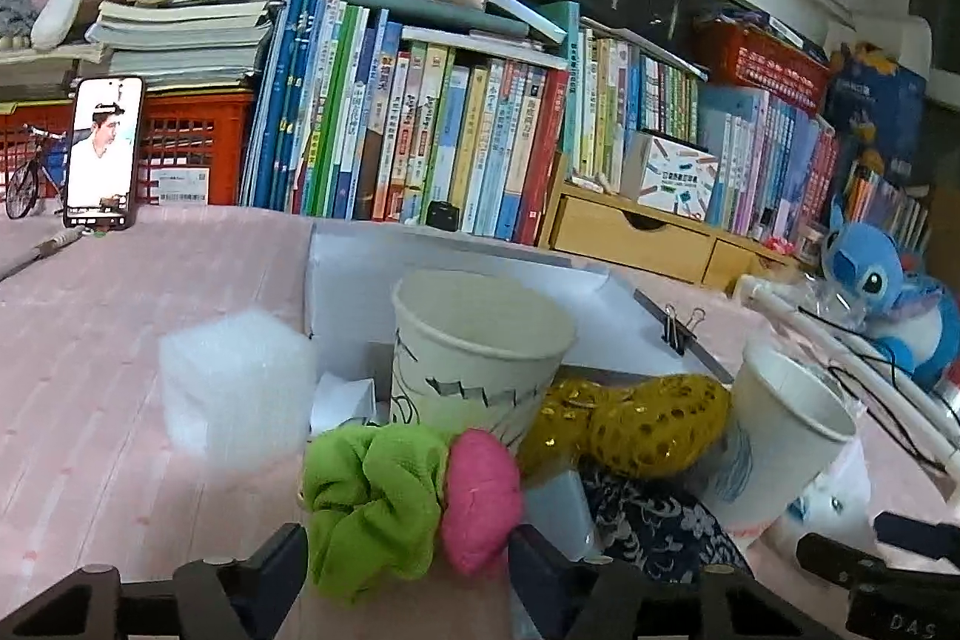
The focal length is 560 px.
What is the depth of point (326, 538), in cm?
13.7
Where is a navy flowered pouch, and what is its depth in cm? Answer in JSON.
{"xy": [660, 527], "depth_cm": 21.0}
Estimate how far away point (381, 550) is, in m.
0.13
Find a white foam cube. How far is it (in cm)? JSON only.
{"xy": [235, 394], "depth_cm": 20.2}
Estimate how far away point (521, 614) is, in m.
0.20
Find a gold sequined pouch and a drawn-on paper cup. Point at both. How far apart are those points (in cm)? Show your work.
Gold sequined pouch: at (653, 424), depth ~ 21.0 cm
Drawn-on paper cup: at (475, 357), depth ~ 18.8 cm
Offset across the image ~ 8.0 cm
Depth offset = 21.0 - 18.8 = 2.2 cm
Distance = sqrt(offset across the image**2 + depth offset**2) = sqrt(8.0**2 + 2.2**2) = 8.3 cm
